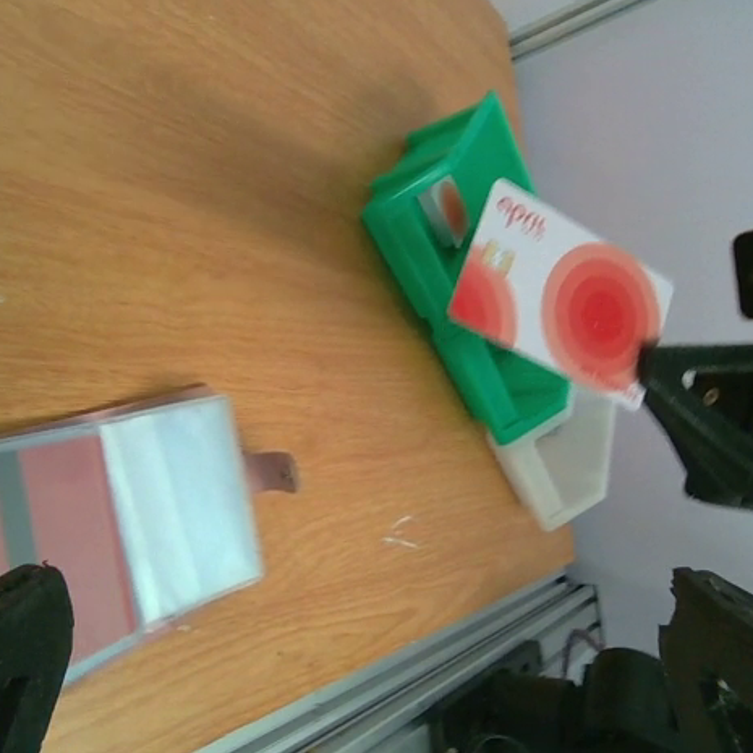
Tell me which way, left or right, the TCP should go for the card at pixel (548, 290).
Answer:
right
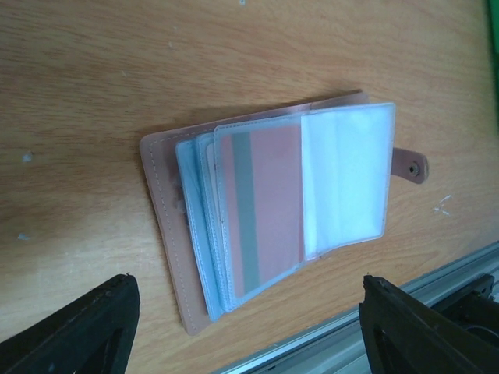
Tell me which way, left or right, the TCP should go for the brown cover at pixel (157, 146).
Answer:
left
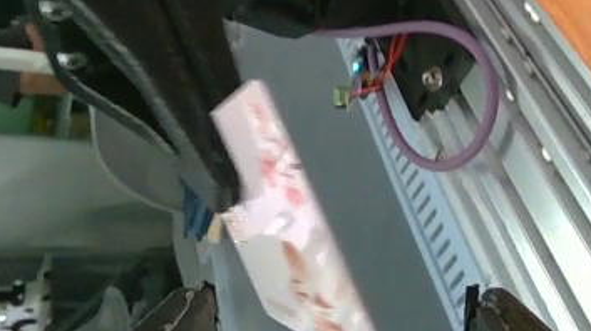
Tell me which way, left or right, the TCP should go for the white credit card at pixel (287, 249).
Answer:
left
